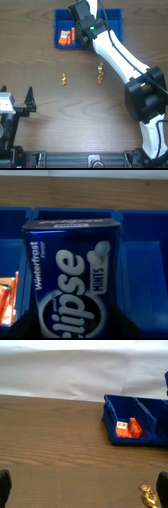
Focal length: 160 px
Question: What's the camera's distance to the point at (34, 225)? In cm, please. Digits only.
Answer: 6.0

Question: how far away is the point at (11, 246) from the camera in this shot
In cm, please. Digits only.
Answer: 23.9

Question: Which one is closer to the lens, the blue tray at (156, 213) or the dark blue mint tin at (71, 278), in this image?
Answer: dark blue mint tin

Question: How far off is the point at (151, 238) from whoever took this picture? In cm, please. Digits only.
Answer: 25.1

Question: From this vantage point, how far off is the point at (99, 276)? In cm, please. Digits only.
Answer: 6.1

